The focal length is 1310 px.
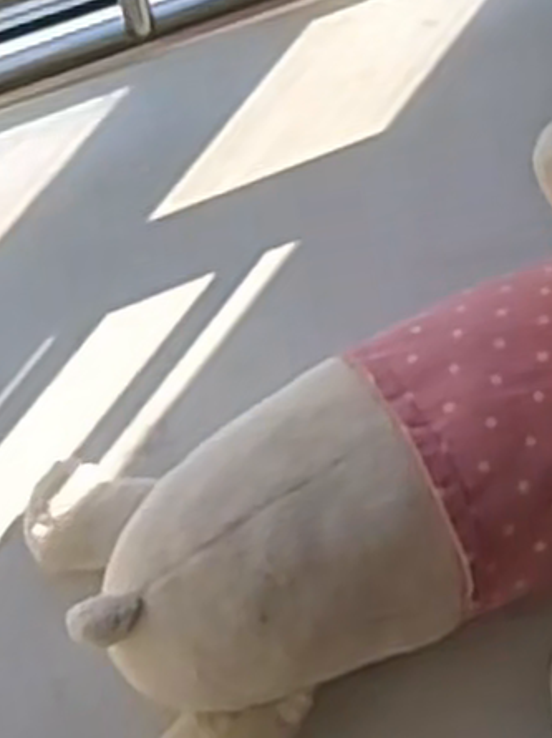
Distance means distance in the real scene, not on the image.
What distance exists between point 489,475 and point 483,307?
12.1 cm

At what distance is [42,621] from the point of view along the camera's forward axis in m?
0.934

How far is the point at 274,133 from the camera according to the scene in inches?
40.84

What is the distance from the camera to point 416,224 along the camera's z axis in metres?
1.417

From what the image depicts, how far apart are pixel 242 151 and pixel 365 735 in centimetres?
45.5

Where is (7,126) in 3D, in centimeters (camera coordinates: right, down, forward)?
(-20.9, -19.0, 104.1)

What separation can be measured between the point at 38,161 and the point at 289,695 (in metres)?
0.464

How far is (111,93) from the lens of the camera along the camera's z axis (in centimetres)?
108.1

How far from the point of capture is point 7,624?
941 mm

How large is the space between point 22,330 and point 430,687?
40.5 centimetres

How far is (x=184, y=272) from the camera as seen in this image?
3.460ft

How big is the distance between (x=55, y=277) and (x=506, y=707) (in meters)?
0.464

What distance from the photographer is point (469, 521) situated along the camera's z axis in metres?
0.808

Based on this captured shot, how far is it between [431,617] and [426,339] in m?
0.178

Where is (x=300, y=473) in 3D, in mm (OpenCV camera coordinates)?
(16, 64, 814)

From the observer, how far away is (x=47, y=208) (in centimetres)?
103.5

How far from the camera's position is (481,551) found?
0.813 m

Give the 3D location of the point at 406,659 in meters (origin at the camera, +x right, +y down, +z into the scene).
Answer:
(0.088, 0.193, 0.877)
